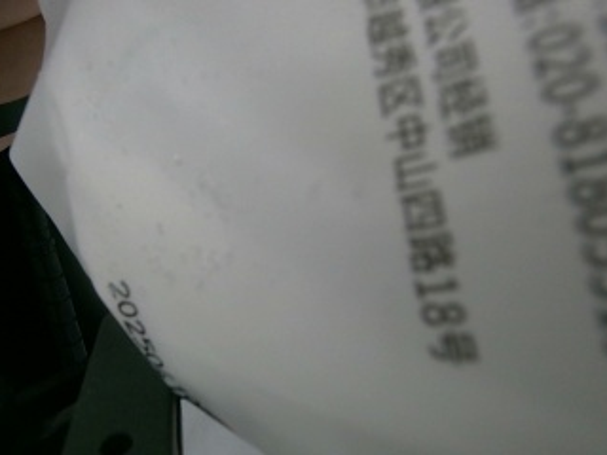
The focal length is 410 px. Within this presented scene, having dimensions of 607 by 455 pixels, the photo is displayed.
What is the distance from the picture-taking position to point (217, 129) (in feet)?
0.211

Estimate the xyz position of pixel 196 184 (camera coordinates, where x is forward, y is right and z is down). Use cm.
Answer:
(6.6, -1.8, -0.7)

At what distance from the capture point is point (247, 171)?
0.062m

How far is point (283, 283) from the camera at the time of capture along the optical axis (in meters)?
0.062

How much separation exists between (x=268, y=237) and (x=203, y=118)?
2.2 cm

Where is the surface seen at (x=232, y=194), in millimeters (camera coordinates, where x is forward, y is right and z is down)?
(64, -11, -5)

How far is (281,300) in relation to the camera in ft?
0.206

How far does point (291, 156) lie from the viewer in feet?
0.197

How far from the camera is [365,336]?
0.192 ft

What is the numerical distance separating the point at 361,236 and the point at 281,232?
0.012 meters

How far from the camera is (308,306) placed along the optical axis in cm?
6.1

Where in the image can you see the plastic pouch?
[404,190]

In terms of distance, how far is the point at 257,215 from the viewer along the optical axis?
0.062 m

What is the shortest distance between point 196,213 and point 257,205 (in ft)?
0.038
